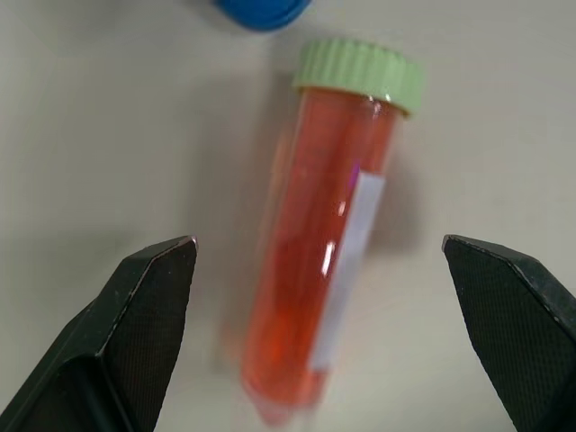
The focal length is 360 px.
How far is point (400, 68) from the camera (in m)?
0.092
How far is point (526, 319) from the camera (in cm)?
6.8
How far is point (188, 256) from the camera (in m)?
0.095
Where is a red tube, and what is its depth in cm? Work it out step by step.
Location: (319, 261)
Edge pixels: (294, 409), (367, 41)
Size in pixels = √((367 − 294)² + (409 − 41)²) = 375 px
Actual size ≈ 11.0 cm
Depth = focal length × actual size ÷ size in pixels = 360 × 11.0 ÷ 375 = 10.6 cm
